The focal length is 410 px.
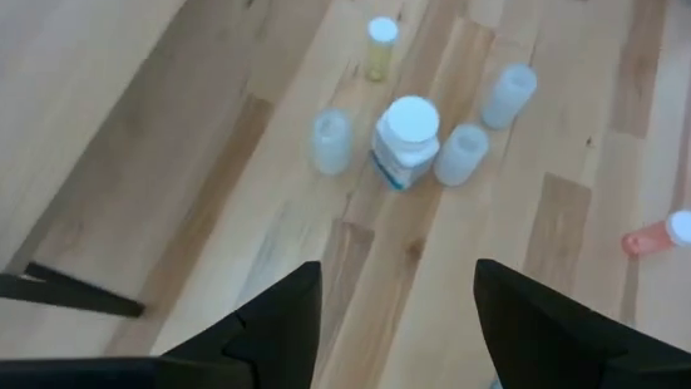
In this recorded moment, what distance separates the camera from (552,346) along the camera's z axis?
0.068 metres

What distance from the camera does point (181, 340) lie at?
1.045 feet

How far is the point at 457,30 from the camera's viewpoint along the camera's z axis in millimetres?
438

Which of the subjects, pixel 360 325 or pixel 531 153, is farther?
pixel 531 153

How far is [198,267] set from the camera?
1.111 feet

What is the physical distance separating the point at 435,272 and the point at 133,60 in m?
0.266

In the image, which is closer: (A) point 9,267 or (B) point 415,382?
(A) point 9,267

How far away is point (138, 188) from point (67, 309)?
0.361ft

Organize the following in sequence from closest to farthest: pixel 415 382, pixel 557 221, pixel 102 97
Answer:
pixel 102 97
pixel 415 382
pixel 557 221

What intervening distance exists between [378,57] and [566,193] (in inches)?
8.56

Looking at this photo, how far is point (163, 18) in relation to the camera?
0.799ft

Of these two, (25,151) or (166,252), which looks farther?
(166,252)

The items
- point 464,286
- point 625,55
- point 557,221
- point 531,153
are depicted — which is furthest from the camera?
point 625,55

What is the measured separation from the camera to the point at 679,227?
30.1 centimetres

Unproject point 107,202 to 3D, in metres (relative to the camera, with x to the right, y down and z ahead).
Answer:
(-0.205, 0.007, 0.356)

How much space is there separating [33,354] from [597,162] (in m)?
0.514

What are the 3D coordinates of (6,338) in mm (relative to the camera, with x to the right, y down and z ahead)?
(-259, 110, 315)

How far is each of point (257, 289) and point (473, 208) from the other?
0.662 ft

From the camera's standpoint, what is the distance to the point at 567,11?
0.454 meters

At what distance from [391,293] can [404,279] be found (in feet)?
0.053

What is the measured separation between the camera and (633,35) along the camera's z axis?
1.464 ft

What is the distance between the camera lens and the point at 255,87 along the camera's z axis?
1.321ft

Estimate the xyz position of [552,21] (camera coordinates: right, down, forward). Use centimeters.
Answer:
(23.1, -19.2, 44.8)
